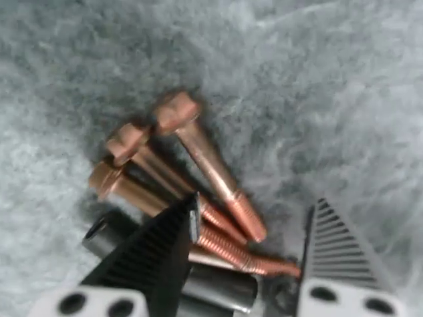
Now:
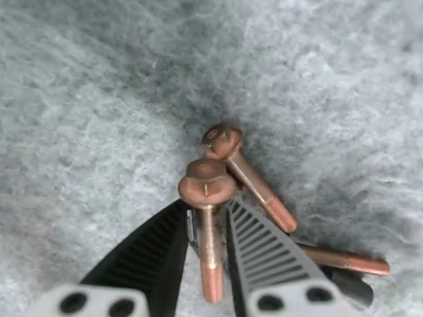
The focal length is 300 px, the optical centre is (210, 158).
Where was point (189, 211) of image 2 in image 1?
moved
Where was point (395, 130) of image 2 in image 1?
[241, 68]
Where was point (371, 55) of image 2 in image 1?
out of view
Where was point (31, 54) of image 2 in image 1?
out of view
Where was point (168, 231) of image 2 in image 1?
on the gripper
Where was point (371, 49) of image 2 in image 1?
out of view
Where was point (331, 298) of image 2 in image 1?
on the gripper
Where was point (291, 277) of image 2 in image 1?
on the gripper
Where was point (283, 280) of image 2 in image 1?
on the gripper
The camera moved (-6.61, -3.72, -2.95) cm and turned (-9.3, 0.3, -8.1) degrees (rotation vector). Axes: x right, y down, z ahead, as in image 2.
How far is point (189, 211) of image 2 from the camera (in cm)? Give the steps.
Same point in image 1: it moved, so can't triangulate
Depth by eye ≈ 12.1 cm
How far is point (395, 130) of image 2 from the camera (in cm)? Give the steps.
Same point in image 1: (241, 68)
Lens distortion: small
With the camera's turn undone = (241, 68) rotated by (9.3, -0.3, 8.1) degrees = (258, 18)
Shift in x = 258 − 395 = -137 px
Pixels from centre = 258 − 210 = 48 px
Depth = (focal length × move right − pixels from centre × move ahead) / shift = (300 × (-6.61) − 48 × (-2.95)) / (-137) = (-1983 − (-141.6)) / (-137) = -1841.4 / (-137) = 13.4 cm
